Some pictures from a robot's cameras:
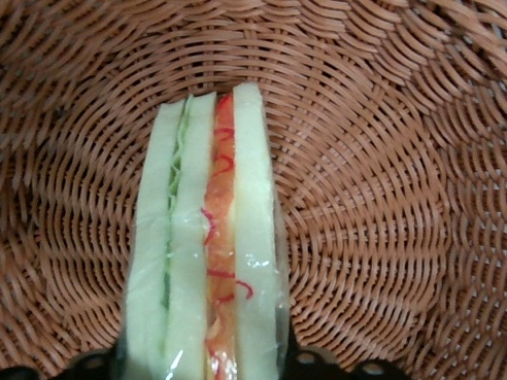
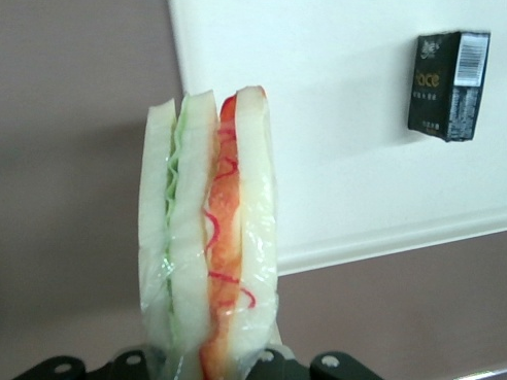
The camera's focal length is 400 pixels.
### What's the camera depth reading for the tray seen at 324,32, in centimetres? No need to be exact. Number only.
29

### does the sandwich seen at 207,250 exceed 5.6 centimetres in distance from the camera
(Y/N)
Y

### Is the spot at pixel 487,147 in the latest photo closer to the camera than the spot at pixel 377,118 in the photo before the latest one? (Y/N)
N

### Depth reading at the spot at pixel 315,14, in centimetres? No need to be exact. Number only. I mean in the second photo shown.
29

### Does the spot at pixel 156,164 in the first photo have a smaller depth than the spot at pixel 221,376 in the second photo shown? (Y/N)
N

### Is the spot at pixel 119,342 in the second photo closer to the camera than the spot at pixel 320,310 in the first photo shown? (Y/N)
N

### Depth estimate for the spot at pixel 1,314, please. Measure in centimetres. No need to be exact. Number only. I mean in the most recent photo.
32

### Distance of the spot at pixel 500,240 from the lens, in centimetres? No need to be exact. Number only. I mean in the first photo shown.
18

